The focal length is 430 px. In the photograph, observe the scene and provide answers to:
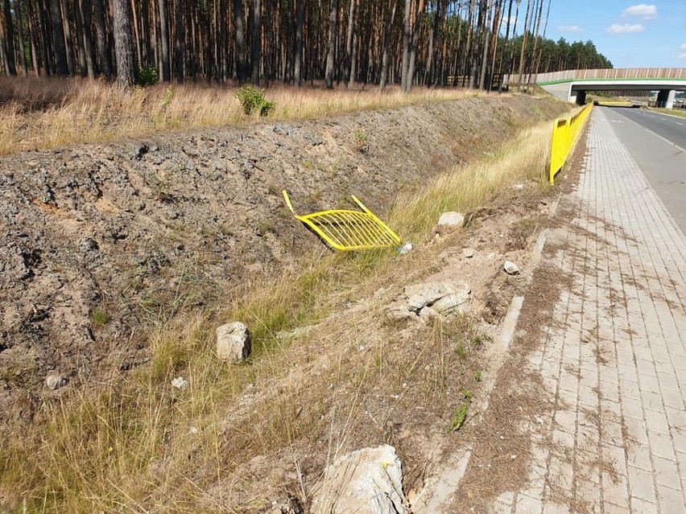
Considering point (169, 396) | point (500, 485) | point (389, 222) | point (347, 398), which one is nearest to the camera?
point (500, 485)

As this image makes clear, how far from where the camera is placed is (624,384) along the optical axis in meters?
3.53

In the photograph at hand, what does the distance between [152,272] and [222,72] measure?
26.2m

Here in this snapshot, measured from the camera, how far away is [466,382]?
347 centimetres

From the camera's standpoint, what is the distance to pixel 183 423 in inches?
143

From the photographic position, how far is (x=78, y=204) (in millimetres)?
4914

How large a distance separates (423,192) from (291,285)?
17.1 ft

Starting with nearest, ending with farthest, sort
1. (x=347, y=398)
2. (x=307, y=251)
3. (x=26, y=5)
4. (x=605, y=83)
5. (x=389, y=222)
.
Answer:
1. (x=347, y=398)
2. (x=307, y=251)
3. (x=389, y=222)
4. (x=26, y=5)
5. (x=605, y=83)

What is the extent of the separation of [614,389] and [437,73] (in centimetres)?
4345

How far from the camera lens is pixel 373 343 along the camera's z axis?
4164 millimetres

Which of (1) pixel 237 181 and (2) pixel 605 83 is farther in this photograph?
(2) pixel 605 83

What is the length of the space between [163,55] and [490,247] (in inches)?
714

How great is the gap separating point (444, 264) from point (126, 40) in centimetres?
865

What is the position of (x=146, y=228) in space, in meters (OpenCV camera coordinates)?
(-2.40, -0.35, 5.28)

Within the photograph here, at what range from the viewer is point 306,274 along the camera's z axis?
629 cm

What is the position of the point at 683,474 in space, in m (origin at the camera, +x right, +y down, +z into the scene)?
(2.12, 1.35, 2.70)

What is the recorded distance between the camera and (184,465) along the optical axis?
3045mm

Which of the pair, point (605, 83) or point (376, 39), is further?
point (605, 83)

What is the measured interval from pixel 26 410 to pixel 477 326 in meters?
3.98

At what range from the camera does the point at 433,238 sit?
745 cm

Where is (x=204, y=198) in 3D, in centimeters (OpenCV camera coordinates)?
(-197, -84, 620)

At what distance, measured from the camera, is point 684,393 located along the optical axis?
3445 millimetres

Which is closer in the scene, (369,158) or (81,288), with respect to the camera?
(81,288)
